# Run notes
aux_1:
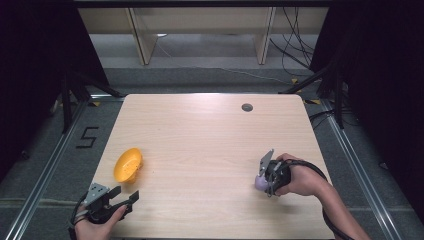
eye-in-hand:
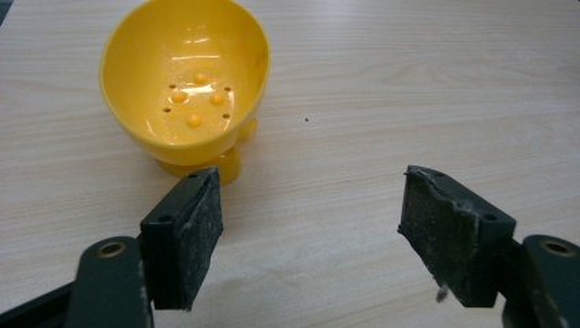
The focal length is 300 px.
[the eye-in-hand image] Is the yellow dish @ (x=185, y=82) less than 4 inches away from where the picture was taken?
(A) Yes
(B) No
B

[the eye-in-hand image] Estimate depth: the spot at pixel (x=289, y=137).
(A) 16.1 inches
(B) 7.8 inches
B

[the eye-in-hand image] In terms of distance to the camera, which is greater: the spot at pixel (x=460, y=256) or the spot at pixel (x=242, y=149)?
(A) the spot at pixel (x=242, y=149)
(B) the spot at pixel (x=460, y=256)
A

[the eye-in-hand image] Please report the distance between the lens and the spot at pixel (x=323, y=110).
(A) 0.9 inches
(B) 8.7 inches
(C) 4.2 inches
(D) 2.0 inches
B

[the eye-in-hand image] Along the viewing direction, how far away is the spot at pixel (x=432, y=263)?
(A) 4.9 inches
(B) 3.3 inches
B

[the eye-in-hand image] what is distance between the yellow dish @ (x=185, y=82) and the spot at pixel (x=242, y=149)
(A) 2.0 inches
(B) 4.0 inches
A

